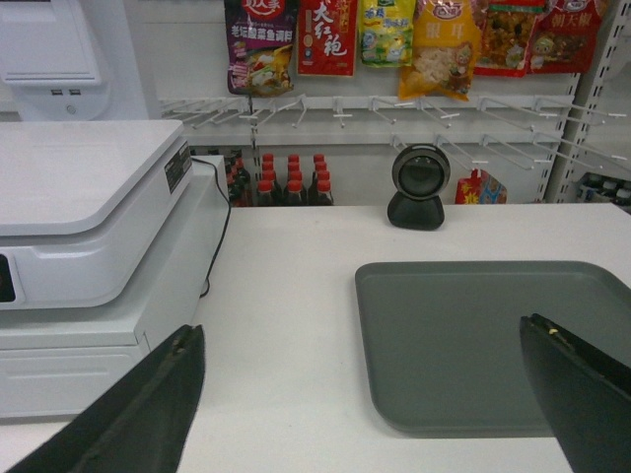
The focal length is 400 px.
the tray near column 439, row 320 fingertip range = 15.4 in.
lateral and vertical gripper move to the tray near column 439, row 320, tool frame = Right 4.9 in, then down 9.6 in.
